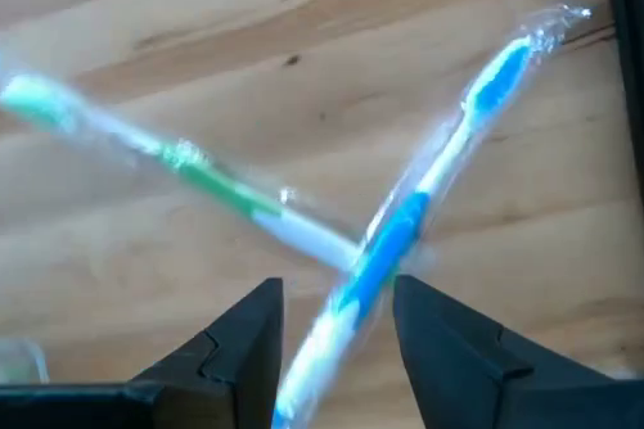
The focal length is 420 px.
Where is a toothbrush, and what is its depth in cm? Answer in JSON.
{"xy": [32, 96], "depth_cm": 17.9}
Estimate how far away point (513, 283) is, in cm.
17.2
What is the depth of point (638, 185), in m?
0.159
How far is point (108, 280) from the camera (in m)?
0.190
